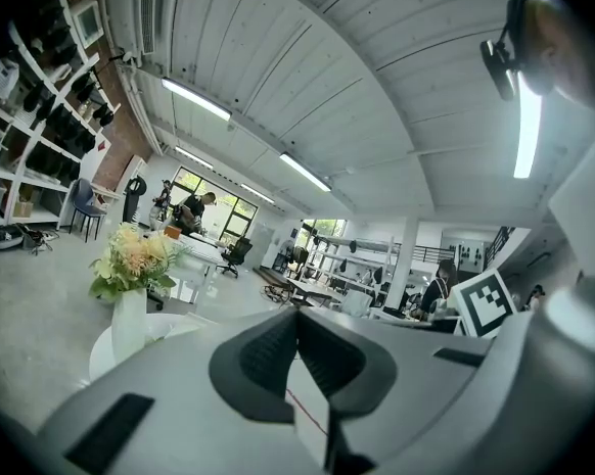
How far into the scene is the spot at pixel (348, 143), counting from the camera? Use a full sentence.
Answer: Along the camera's viewing axis, the spot at pixel (348, 143) is 2.10 meters out.
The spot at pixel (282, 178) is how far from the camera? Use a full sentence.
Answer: In camera coordinates, the spot at pixel (282, 178) has a depth of 3.99 meters.
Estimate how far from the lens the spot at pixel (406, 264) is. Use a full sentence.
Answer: From the lens, the spot at pixel (406, 264) is about 2.62 meters away.
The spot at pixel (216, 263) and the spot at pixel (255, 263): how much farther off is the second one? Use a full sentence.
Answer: Measured from the camera, the spot at pixel (255, 263) sits behind the spot at pixel (216, 263) by 3.85 meters.
